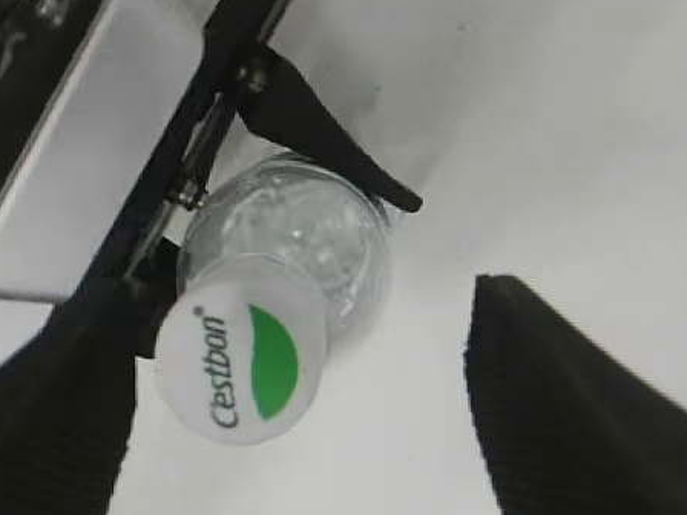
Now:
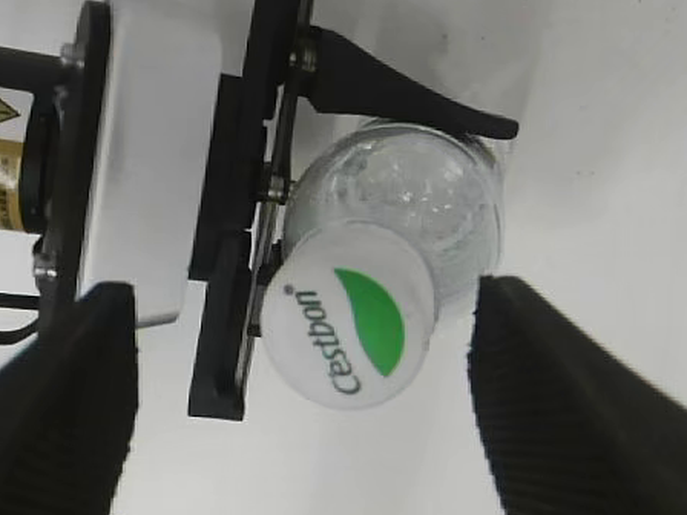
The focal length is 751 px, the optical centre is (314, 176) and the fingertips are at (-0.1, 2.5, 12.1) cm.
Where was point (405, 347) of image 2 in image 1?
[293, 397]
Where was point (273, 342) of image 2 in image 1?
[164, 358]
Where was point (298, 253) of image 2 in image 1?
[210, 275]
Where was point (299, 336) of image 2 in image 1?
[193, 359]
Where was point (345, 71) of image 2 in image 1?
[289, 102]
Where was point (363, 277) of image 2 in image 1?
[273, 320]
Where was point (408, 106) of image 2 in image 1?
[333, 152]
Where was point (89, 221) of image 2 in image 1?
[12, 181]
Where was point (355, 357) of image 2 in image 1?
[241, 394]
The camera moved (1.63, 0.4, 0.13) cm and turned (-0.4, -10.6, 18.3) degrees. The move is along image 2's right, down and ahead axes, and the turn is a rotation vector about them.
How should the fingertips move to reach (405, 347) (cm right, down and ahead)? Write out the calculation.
In image 1: (293, 397)
Lens distortion: small
Without the rotation = (293, 397) rotated by (0.4, 10.6, -18.3) degrees = (502, 369)
Parallax in x = 502 - 405 = 97 px
Pixels from centre = 502 - 314 = 188 px
Depth = (focal length · move right - pixels from centre · move ahead) / parallax = (751 · 1.63 - 188 · 0.13) / 97 = (1224.13 - 24.44) / 97 = 1199.69 / 97 = 12.4 cm
Right of the camera = (x - centre x) · depth / focal length = (405 - 314) · 12.4 / 751 = 1.5 cm
Down from the camera = (y - centre y) · depth / focal length = (347 - 176) · 12.4 / 751 = 2.8 cm
From the fingertips = (right, down, depth) - fingertips = (1.5, 2.8, 12.4) - (-0.1, 2.5, 12.1) = (1.6, 0.3, 0.3) cm
Between the fingers? yes
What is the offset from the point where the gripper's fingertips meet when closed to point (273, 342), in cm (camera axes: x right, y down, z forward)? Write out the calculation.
In image 1: (164, 358)
Lens distortion: small
Without the rotation = (164, 358) rotated by (0.4, 10.6, -18.3) degrees = (365, 366)
Parallax in x = 365 - 273 = 92 px
Pixels from centre = 365 - 314 = 51 px
Depth = (focal length · move right - pixels from centre · move ahead) / parallax = (751 · 1.63 - 51 · 0.13) / 92 = (1224.13 - 6.63) / 92 = 1217.5 / 92 = 13.2 cm
Right of the camera = (x - centre x) · depth / focal length = (273 - 314) · 13.2 / 751 = -0.7 cm
Down from the camera = (y - centre y) · depth / focal length = (342 - 176) · 13.2 / 751 = 2.9 cm
From the fingertips = (right, down, depth) - fingertips = (-0.7, 2.9, 13.2) - (-0.1, 2.5, 12.1) = (-0.6, 0.4, 1.1) cm
Between the fingers? maybe
